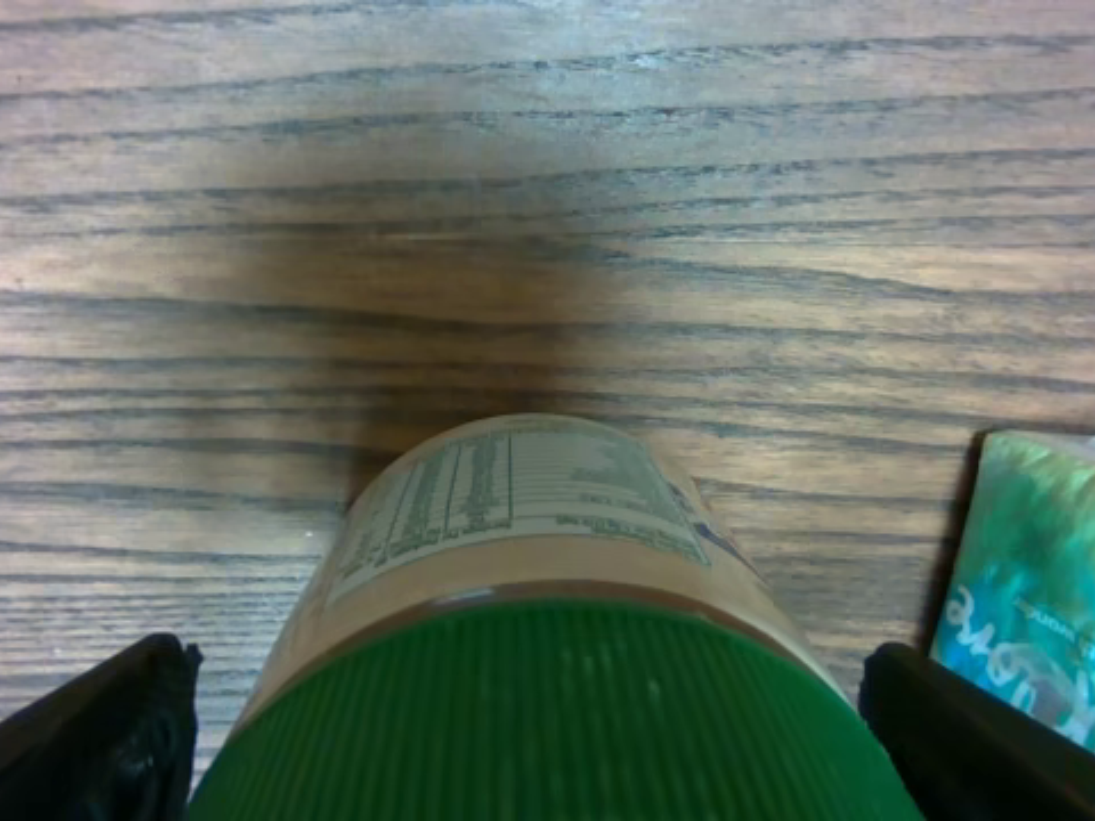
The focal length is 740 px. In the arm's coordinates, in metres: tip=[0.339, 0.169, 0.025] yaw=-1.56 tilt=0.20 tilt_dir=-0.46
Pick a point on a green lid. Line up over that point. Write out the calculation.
Green lid: at (562, 708)
Where the gripper would land: (531, 567)
Gap right in the picture ≈ -0.003 m
Gap up in the picture ≈ 0.026 m (measured in the arm's xy plane; from this camera angle, the point appears below the landing spot)
Picture right, in the arm's axes = (cos(yaw), sin(yaw)) = (cos(-1.56), sin(-1.56)) = (0.011, -1.000)
Picture up, in the arm's axes = (-sin(yaw), cos(yaw)) = (1.000, 0.011)
Move = gap right × picture right + gap up × picture up = -0.003 × (0.011, -1.000) + 0.026 × (1.000, 0.011) = (0.026, 0.003) m
Goal = tip + move = (0.339, 0.169) + (0.026, 0.003) = (0.365, 0.172) m
Length of the move = √(0.026² + 0.003²) = 0.026 m
Lined up before moving (within 0.02 m)? 0.026 ≥ 0.02, so no
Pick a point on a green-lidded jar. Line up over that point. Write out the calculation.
Green-lidded jar: at (541, 662)
Where the gripper would land: (531, 567)
Gap right in the picture ≈ -0.004 m
Gap up in the picture ≈ 0.027 m (measured in the arm's xy plane; from this camera angle, the point appears below the landing spot)
Picture right, in the arm's axes = (cos(yaw), sin(yaw)) = (cos(-1.56), sin(-1.56)) = (0.011, -1.000)
Picture up, in the arm's axes = (-sin(yaw), cos(yaw)) = (1.000, 0.011)
Move = gap right × picture right + gap up × picture up = -0.004 × (0.011, -1.000) + 0.027 × (1.000, 0.011) = (0.027, 0.004) m
Goal = tip + move = (0.339, 0.169) + (0.027, 0.004) = (0.366, 0.173) m
Length of the move = √(0.027² + 0.004²) = 0.027 m
Lined up before moving (within 0.02 m)? 0.027 ≥ 0.02, so no
